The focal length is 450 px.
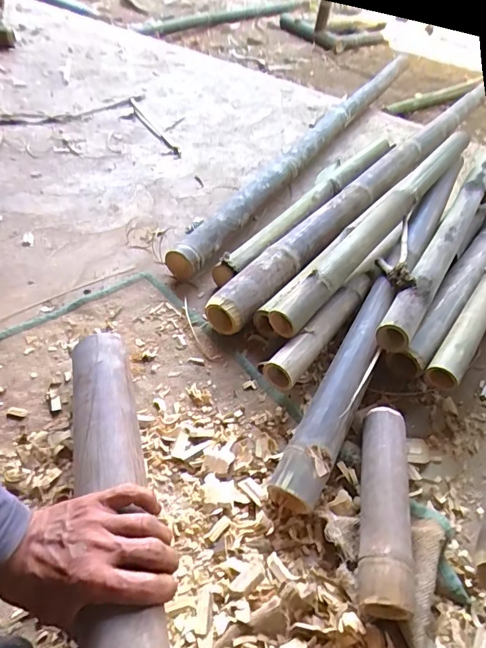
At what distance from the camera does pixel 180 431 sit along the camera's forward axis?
1.892 ft

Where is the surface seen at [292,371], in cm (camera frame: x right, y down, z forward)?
(6.5, 6.2, 58.2)

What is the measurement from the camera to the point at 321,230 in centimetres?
80.8

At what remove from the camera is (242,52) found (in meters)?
2.12

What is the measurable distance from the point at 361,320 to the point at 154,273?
358mm

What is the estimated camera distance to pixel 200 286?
76.6 centimetres

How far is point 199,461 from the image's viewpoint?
0.55m

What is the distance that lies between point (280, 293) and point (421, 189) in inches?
13.89

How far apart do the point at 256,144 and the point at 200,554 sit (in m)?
0.98

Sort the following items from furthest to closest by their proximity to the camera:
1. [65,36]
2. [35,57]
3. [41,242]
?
[65,36]
[35,57]
[41,242]

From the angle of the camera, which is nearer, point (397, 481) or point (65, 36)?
point (397, 481)

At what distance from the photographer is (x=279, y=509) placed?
0.52m

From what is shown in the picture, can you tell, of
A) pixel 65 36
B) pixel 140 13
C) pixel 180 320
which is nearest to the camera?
pixel 180 320

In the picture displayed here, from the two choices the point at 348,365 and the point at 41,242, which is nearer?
the point at 348,365

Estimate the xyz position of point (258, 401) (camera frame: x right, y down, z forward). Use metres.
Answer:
(0.022, 0.109, 0.622)

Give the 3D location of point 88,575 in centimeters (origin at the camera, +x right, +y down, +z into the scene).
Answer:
(-12.2, 19.9, 35.2)

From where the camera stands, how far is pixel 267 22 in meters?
2.35

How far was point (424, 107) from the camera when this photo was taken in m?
1.95

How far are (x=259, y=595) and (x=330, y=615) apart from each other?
7.3cm

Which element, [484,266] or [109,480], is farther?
[484,266]

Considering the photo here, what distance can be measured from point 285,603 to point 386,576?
102 mm

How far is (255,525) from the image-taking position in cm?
50.1

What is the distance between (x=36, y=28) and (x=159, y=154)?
86.4 cm
